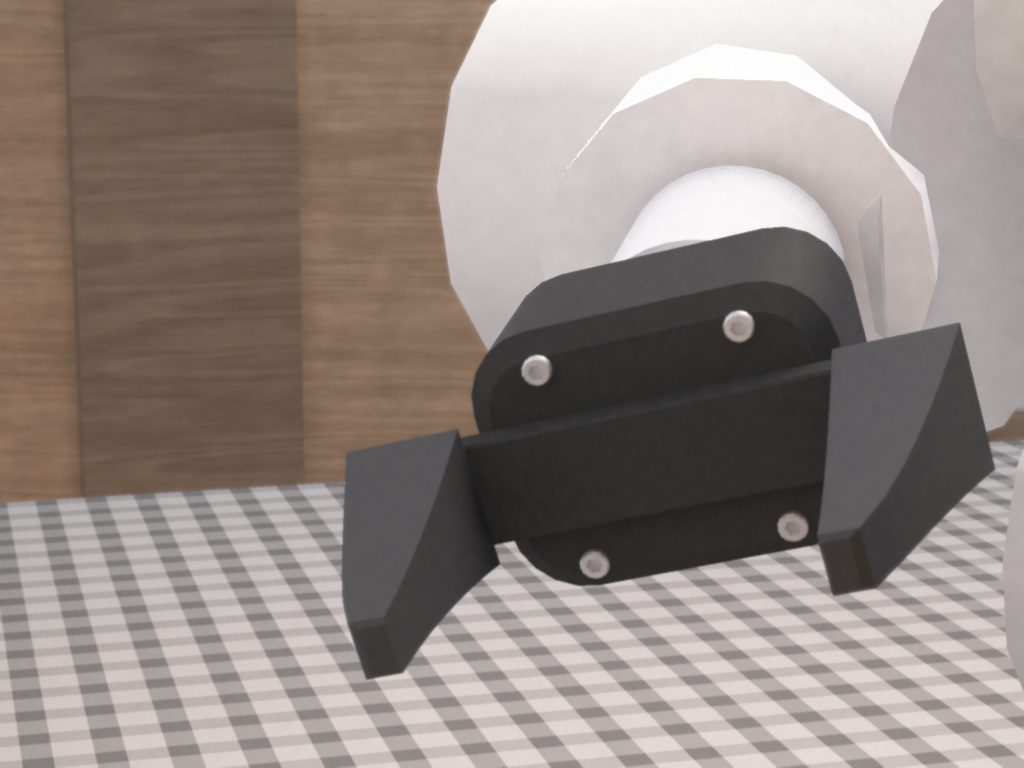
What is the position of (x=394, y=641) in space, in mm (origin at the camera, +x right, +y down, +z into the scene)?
(-17, 36, 304)

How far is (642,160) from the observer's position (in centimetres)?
44.1

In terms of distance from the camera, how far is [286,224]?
3196 millimetres

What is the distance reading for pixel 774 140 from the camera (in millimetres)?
434

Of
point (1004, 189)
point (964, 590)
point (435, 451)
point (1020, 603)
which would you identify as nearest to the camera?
point (435, 451)

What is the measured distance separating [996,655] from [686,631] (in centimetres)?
14.2

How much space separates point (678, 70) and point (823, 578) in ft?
2.219

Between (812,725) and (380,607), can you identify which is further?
(812,725)

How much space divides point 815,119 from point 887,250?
0.031 meters

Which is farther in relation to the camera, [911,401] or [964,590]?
[964,590]

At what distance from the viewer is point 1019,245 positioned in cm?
48.9

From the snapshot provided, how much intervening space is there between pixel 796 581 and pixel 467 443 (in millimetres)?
761

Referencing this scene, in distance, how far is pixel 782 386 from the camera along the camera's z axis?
0.337 meters

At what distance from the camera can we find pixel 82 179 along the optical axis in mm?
3105

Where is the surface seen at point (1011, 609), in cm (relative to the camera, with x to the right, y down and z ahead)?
(12.6, 5.7, 54.4)

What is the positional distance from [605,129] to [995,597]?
26.84 inches

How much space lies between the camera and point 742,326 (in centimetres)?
34.1

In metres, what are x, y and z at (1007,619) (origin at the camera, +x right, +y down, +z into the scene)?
(0.126, 0.060, 0.545)

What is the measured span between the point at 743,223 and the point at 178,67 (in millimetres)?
2799

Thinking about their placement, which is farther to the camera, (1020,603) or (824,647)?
(824,647)

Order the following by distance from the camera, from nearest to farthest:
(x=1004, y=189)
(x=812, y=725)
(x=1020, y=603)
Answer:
(x=1004, y=189) < (x=1020, y=603) < (x=812, y=725)

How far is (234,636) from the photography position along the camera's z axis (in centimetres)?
100.2

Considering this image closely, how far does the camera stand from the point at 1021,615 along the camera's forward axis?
54.2 centimetres
